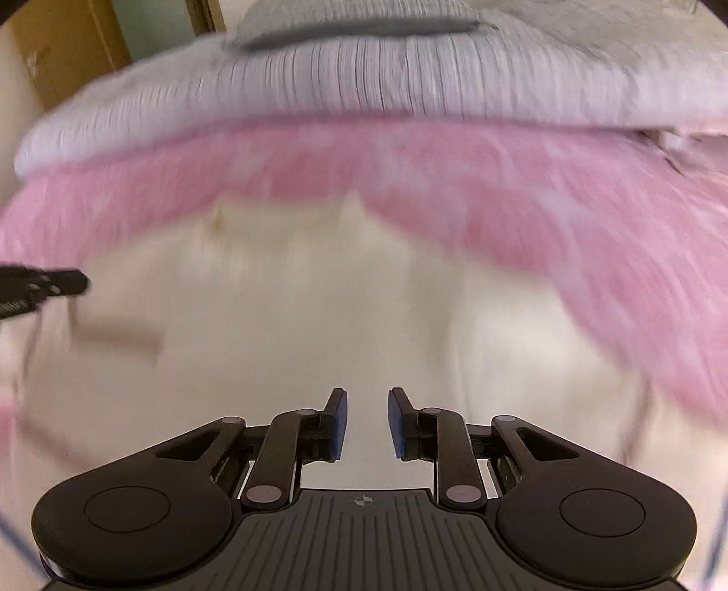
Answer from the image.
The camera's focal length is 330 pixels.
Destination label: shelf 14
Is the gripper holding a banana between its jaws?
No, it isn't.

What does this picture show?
A black two-jawed gripper is in front of a blurry cream-coloured fabric item lying on pink bedding, with pale ribbed fabric behind it.

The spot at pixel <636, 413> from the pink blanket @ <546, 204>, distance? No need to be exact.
about 19 centimetres

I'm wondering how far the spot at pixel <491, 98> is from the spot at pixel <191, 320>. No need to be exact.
about 41 centimetres

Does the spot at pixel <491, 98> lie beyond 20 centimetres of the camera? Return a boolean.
true

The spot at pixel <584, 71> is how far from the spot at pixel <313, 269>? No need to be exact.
about 41 centimetres

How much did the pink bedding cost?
Can't tell from the photo.

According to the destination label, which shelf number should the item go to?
Shelf 14

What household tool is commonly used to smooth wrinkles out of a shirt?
An iron

